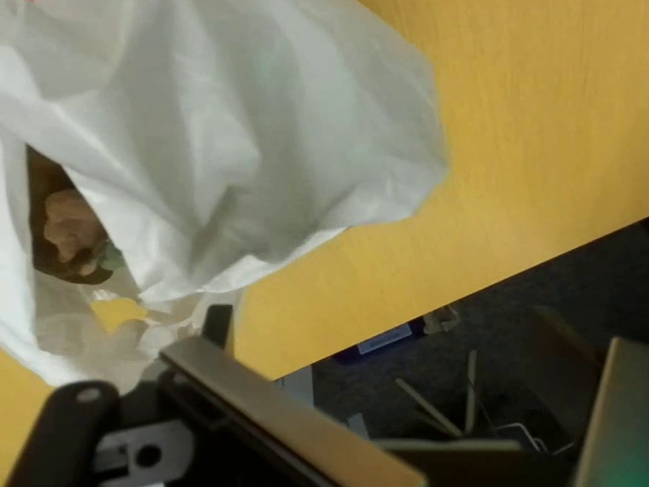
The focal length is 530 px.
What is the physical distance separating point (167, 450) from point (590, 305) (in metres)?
3.063

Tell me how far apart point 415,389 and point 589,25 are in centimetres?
286.7

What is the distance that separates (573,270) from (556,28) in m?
2.421

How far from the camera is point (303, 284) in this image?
56.4cm

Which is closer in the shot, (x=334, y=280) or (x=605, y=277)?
(x=334, y=280)

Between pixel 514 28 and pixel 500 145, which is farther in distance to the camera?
pixel 500 145

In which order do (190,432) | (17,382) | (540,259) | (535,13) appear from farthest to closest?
(540,259)
(17,382)
(535,13)
(190,432)

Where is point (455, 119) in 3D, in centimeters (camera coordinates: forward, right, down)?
(45.5, 10.8, -10.3)

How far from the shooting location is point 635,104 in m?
0.497

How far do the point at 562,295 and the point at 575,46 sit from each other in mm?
2533

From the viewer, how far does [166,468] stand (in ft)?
0.359

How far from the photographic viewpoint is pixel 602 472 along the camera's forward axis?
3.23 inches

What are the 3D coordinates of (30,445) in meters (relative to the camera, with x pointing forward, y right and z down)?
(0.086, -0.049, 0.034)

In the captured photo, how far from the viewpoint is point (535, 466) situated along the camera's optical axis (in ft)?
0.307

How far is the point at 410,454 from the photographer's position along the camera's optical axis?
94 millimetres

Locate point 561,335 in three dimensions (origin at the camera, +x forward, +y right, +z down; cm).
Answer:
(14.7, 6.2, 2.4)

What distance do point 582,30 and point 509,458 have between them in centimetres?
41.9

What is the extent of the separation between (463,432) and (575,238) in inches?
106.51

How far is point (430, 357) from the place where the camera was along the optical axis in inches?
114.33

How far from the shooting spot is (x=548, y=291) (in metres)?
2.704

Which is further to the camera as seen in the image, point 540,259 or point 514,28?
point 540,259

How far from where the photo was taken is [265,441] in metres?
0.085

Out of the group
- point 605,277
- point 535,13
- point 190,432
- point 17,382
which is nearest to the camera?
point 190,432
